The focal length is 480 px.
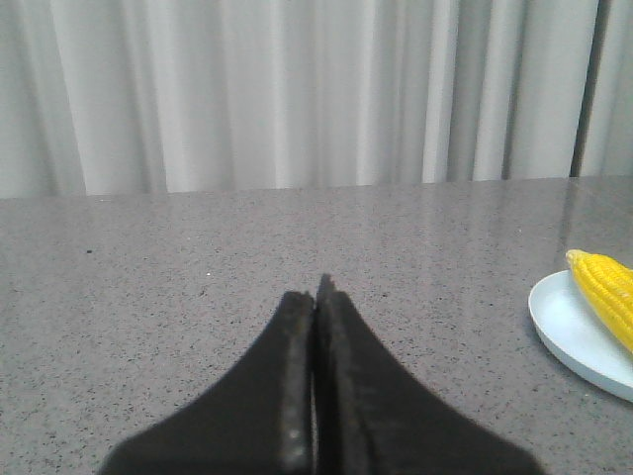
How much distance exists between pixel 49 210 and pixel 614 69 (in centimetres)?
87.5

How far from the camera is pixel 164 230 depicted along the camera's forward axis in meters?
0.64

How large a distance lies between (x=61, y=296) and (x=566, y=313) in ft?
1.58

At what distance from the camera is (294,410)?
0.07 m

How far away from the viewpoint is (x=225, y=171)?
31.10 inches

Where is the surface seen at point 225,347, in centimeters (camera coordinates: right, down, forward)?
(-7.7, 11.1, 40.7)

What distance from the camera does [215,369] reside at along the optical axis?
382mm

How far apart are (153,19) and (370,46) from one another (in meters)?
0.31

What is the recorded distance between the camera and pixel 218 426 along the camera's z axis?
0.209 feet

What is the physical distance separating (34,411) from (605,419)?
15.50 inches

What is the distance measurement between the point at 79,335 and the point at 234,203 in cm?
33.7

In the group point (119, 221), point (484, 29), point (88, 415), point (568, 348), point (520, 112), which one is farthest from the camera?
point (520, 112)

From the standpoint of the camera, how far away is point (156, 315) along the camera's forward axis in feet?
1.49

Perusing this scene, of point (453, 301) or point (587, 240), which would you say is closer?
point (453, 301)

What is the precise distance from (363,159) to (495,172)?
222 millimetres

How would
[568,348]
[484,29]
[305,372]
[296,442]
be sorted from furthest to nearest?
[484,29]
[568,348]
[305,372]
[296,442]

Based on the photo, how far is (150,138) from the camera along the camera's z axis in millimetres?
769

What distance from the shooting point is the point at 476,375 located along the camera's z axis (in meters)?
0.37

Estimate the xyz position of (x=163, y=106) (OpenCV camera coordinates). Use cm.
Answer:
(-23.1, -16.4, 73.3)

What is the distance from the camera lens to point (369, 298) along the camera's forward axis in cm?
47.2

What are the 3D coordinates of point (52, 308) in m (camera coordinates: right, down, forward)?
(-0.255, 0.089, 0.472)

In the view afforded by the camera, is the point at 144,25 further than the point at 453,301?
Yes
